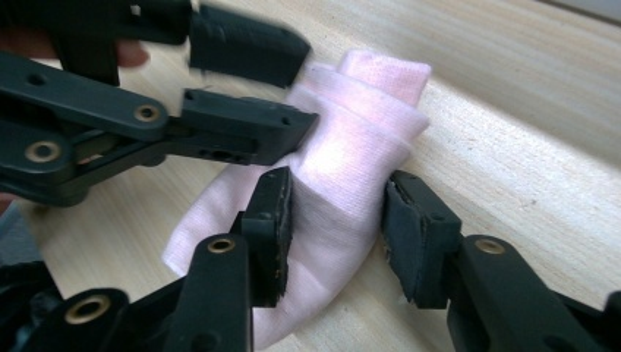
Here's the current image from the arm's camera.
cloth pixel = column 344, row 160
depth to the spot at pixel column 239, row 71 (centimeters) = 11.8
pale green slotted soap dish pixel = not in the image
